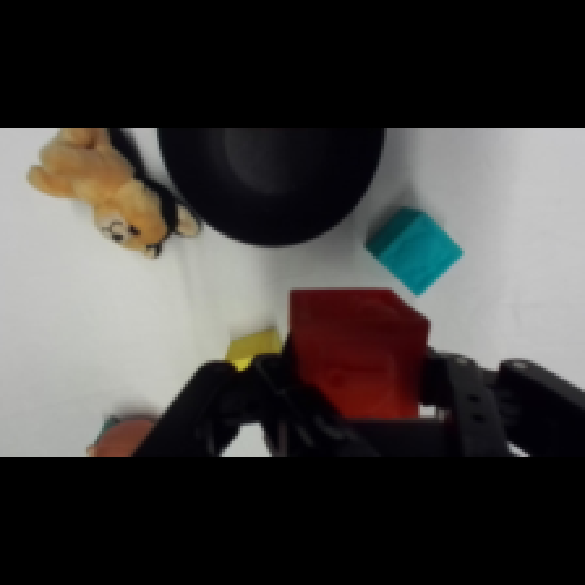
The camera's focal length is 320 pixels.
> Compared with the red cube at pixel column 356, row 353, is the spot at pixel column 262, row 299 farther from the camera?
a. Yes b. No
a
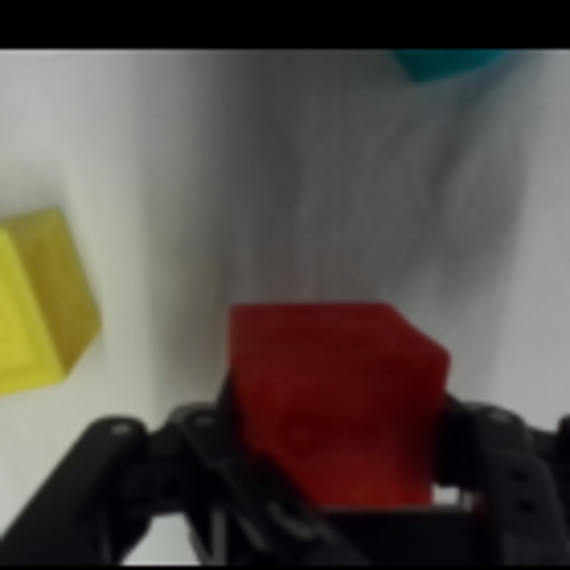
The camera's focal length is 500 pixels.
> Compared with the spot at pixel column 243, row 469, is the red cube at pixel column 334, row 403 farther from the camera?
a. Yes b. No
a
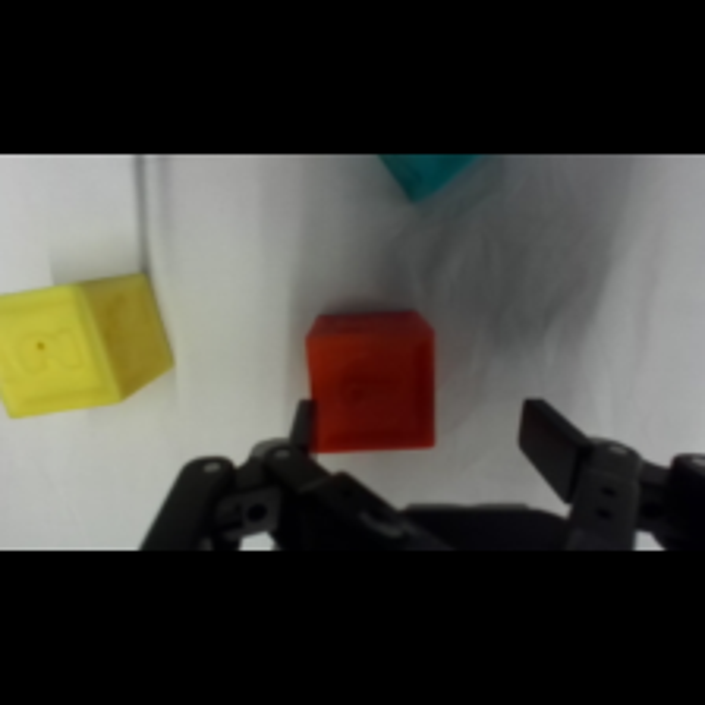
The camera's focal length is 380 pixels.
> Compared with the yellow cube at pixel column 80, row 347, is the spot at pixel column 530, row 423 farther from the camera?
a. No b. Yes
a
